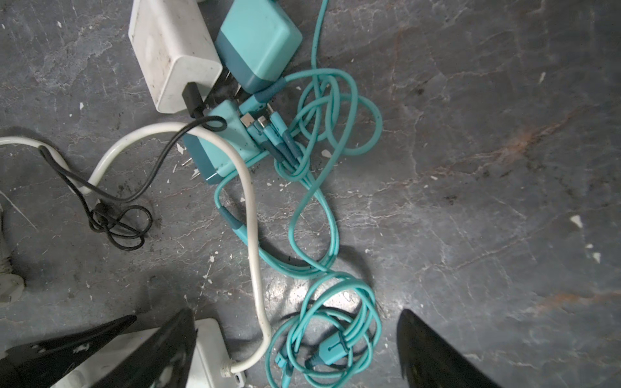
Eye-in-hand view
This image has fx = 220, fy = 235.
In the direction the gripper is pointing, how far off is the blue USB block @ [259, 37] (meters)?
0.097 meters
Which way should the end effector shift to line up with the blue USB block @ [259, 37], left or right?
left
